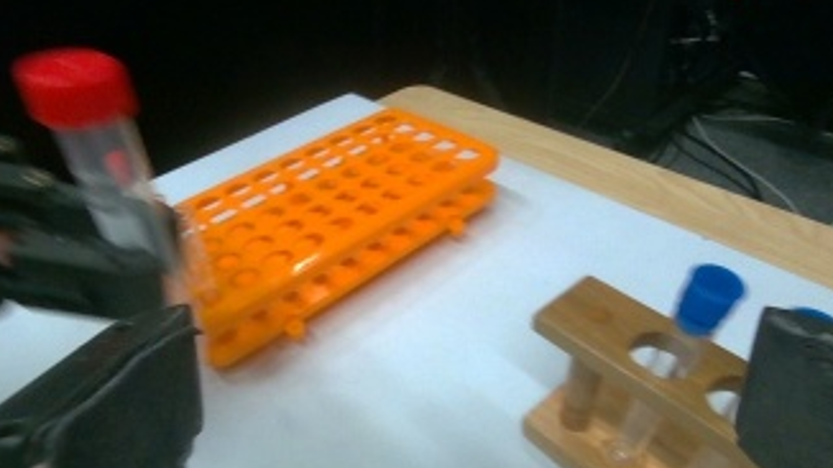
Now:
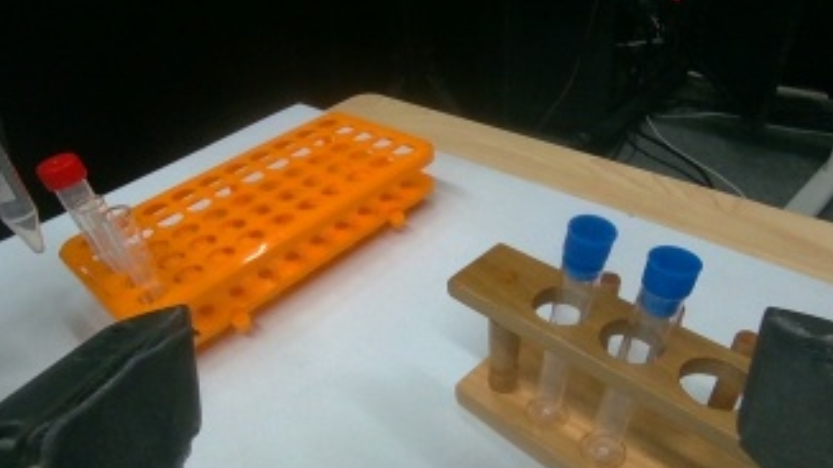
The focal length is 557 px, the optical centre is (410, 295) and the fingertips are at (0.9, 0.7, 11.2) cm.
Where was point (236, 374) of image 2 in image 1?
[287, 384]
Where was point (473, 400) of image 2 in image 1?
[541, 434]
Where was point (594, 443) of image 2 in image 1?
out of view
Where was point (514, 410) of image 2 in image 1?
[587, 450]
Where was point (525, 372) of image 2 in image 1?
[600, 410]
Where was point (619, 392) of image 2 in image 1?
[711, 448]
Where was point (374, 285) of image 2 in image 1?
[431, 296]
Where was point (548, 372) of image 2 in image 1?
[634, 419]
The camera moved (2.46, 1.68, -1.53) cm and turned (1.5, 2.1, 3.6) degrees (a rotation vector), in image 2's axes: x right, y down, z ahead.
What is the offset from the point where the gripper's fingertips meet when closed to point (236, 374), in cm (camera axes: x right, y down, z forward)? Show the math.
In image 1: (287, 384)
Lens distortion: small
Corrected for the turn = (287, 384) rotated by (-1.5, -2.1, -3.6) degrees = (271, 408)
Shift in x = 271 − 236 = 35 px
Pixels from centre = 271 − 410 = -139 px
Depth = (focal length × move right − pixels from centre × move ahead) / shift = (557 × 2.46 − (-139) × (-1.53)) / 35 = (1370.22 − 212.67) / 35 = 1157.55 / 35 = 33.1 cm
Right of the camera = (x − centre x) × depth / focal length = (236 − 410) × 33.1 / 557 = -10.3 cm
Down from the camera = (y − centre y) × depth / focal length = (374 − 295) × 33.1 / 557 = 4.7 cm
Offset = (right, down, depth) − fingertips = (-10.3, 4.7, 33.1) − (0.9, 0.7, 11.2) = (-11.2, 4.0, 21.9) cm
Between the fingers? no
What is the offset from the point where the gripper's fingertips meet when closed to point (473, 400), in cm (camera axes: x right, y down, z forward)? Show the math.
In image 1: (541, 434)
Lens distortion: small
Corrected for the turn = (541, 434) rotated by (-1.5, -2.1, -3.6) degrees = (529, 441)
Shift in x = 529 − 473 = 56 px
Pixels from centre = 529 − 410 = 119 px
Depth = (focal length × move right − pixels from centre × move ahead) / shift = (557 × 2.46 − 119 × (-1.53)) / 56 = (1370.22 − (-182.07)) / 56 = 1552.29 / 56 = 27.7 cm
Right of the camera = (x − centre x) × depth / focal length = (473 − 410) × 27.7 / 557 = 3.1 cm
Down from the camera = (y − centre y) × depth / focal length = (400 − 295) × 27.7 / 557 = 5.2 cm
Offset = (right, down, depth) − fingertips = (3.1, 5.2, 27.7) − (0.9, 0.7, 11.2) = (2.2, 4.5, 16.5) cm
Between the fingers? no
